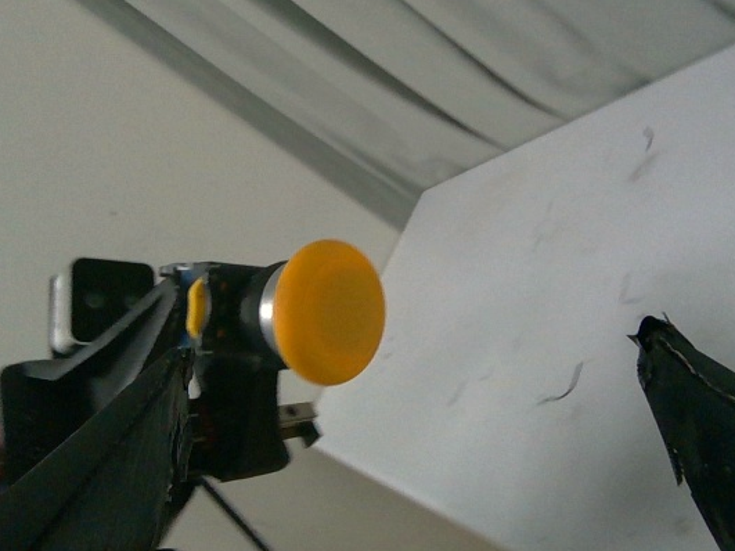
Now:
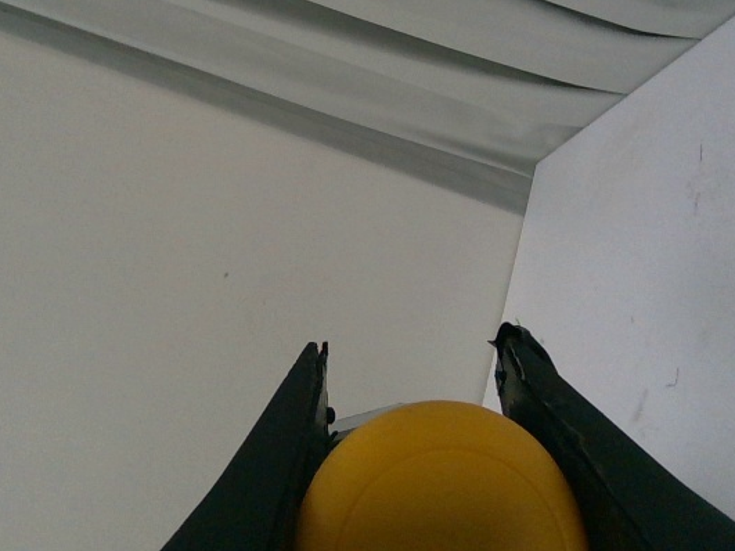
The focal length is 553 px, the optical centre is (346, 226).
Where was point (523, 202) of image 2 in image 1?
[404, 220]
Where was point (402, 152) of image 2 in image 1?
[311, 147]
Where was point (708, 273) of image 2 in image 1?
[531, 296]
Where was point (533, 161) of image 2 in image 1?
[421, 187]
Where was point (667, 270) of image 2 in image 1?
[504, 291]
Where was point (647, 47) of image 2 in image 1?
[532, 114]
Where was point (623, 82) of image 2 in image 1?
[508, 138]
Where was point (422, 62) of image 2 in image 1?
[353, 71]
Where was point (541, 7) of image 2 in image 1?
[462, 54]
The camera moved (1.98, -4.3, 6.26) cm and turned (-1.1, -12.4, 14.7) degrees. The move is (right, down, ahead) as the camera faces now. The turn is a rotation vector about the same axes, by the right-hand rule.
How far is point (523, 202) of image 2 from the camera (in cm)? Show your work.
In image 1: (404, 220)
Lens distortion: small
Without the rotation = (404, 220) rotated by (1.1, 12.4, -14.7) degrees = (523, 178)
Parallax in y = 178 - 202 = -24 px
Pixels from centre = 178 - 226 = -48 px
Depth = (focal length * move down - pixels from centre * move ahead) / parallax = (553 * (-4.3) - (-48) * 6.26) / (-24) = (-2377.9 - (-300.48)) / (-24) = -2077.42 / (-24) = 86.6 cm
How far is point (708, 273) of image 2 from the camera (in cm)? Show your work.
In image 1: (531, 296)
Lens distortion: small
Without the rotation = (531, 296) rotated by (1.1, 12.4, -14.7) degrees = (687, 221)
Parallax in y = 221 - 273 = -52 px
Pixels from centre = 221 - 226 = -5 px
Depth = (focal length * move down - pixels from centre * move ahead) / parallax = (553 * (-4.3) - (-5) * 6.26) / (-52) = (-2377.9 - (-31.3)) / (-52) = -2346.6 / (-52) = 45.1 cm
